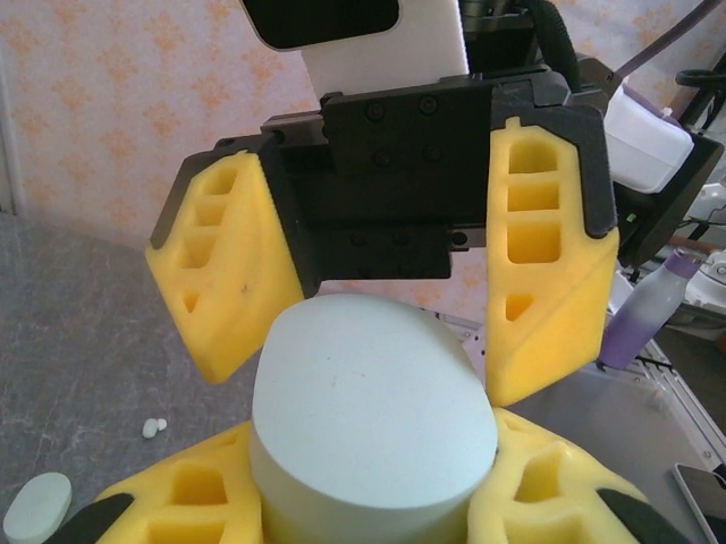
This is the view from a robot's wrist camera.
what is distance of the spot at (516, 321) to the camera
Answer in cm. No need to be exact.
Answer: About 8 cm
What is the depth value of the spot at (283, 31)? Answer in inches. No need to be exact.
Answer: About 5 in
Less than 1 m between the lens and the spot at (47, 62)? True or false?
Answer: True
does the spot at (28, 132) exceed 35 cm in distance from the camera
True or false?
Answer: True
